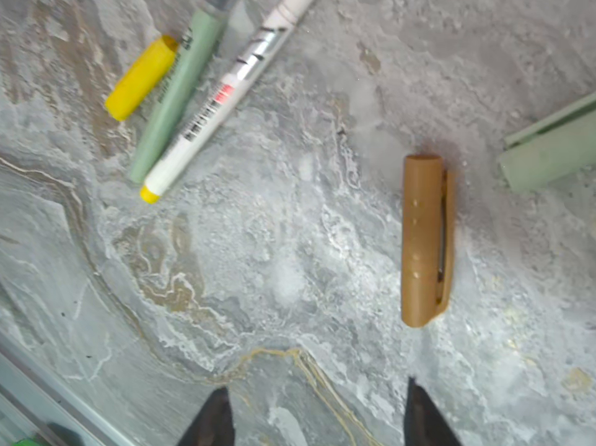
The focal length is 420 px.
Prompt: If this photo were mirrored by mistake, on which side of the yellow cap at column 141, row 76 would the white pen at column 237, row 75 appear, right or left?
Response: left

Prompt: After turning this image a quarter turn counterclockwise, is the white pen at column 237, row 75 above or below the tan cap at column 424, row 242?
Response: below

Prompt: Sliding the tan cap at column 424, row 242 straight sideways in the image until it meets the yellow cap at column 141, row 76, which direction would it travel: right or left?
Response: left

